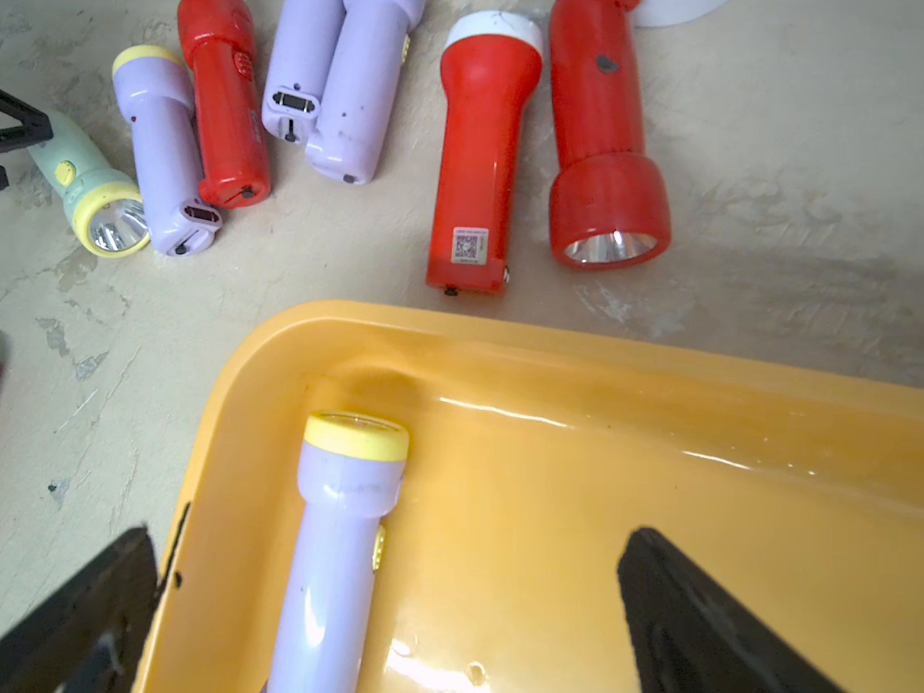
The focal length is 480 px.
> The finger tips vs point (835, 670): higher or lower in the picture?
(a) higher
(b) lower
(a) higher
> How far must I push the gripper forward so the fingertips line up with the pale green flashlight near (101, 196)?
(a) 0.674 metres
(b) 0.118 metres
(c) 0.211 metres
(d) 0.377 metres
(c) 0.211 metres
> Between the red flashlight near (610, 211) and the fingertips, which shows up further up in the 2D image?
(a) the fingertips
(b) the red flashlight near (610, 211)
(b) the red flashlight near (610, 211)
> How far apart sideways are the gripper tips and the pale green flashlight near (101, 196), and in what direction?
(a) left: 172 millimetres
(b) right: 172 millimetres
(a) left: 172 millimetres
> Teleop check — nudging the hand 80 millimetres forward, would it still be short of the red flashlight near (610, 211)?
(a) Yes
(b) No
(a) Yes
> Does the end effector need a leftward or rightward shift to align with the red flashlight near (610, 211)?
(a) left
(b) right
(b) right
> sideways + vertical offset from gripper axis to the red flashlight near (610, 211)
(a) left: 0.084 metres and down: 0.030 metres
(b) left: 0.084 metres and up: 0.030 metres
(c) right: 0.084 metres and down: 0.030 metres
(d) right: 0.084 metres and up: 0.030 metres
(d) right: 0.084 metres and up: 0.030 metres
